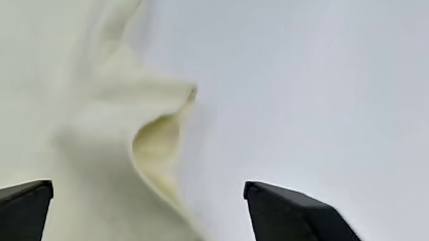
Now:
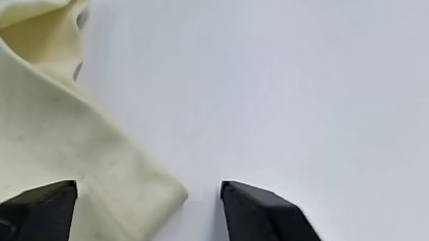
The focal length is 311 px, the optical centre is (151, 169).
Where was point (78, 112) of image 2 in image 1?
[159, 205]
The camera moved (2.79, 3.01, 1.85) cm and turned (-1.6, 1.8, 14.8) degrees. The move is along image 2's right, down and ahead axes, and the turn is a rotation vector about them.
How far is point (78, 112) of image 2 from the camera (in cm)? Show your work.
Match in image 1: (159, 205)
Lens distortion: small
With the camera's turn undone = (159, 205) rotated by (1.6, -1.8, -14.8) degrees = (157, 194)
Parallax in y = 194 − 112 = 82 px
Pixels from centre = 194 − 169 = 25 px
Depth = (focal length × move down − pixels from centre × move ahead) / parallax = (311 × 3.01 − 25 × 1.85) / 82 = (936.11 − 46.25) / 82 = 889.86 / 82 = 10.9 cm
